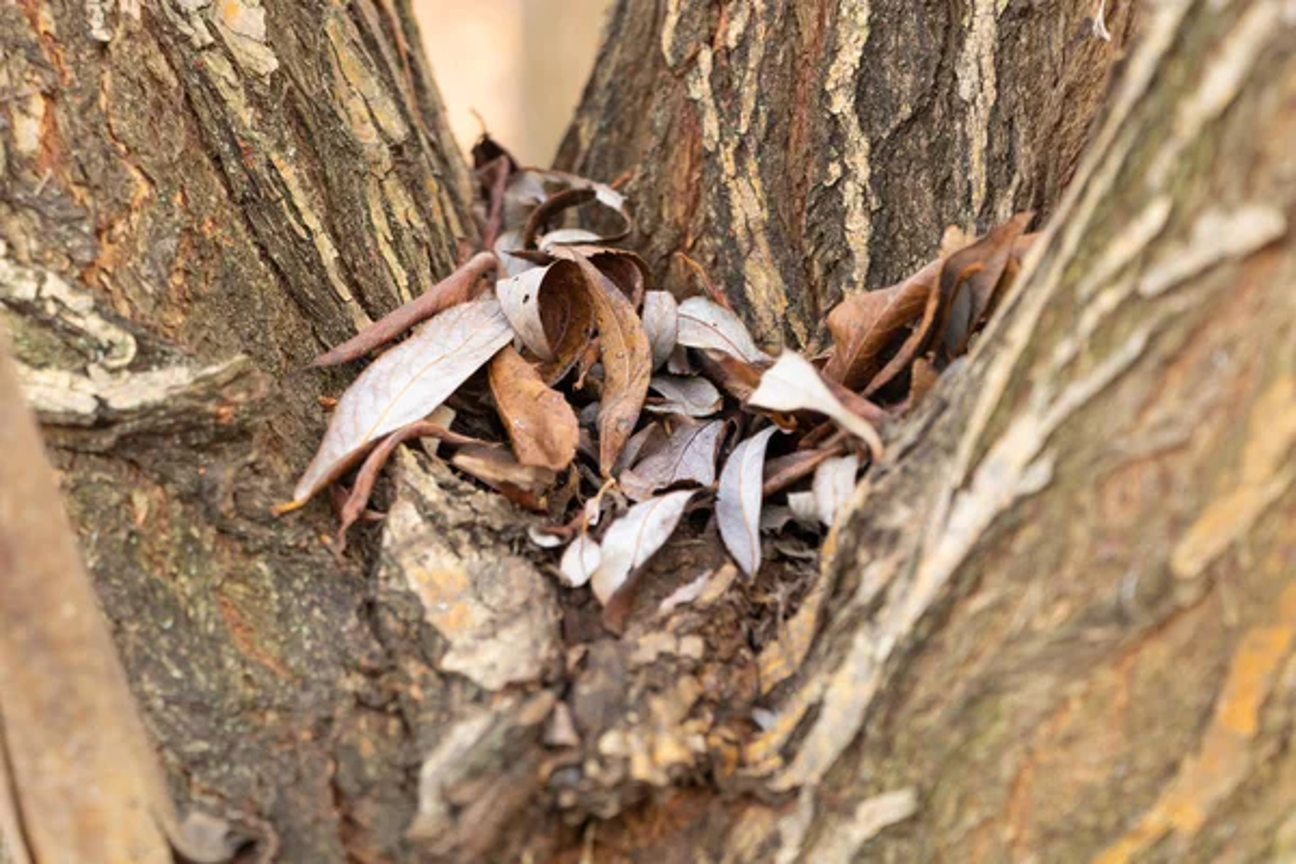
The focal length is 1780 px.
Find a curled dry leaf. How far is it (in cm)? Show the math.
Position in the image: (407, 385)
Opposite edges: (292, 502), (497, 305)
Apparent span = sqrt((497 - 292)^2 + (502 - 305)^2) = 284 px
Real span: about 7.8 cm
Distance from the camera = focal length * real span / apparent span = 1780 * 7.8 / 284 = 48.9 cm
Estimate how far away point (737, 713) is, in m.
0.430
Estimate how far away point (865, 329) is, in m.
0.474
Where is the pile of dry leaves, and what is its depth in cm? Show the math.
Position in the image: (638, 385)
Opposite edges: (346, 392), (962, 353)
Apparent span = sqrt((962 - 346)^2 + (392 - 353)^2) = 617 px
Real span: about 17.0 cm
Distance from the camera = focal length * real span / apparent span = 1780 * 17.0 / 617 = 49.0 cm
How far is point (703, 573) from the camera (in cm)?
45.8
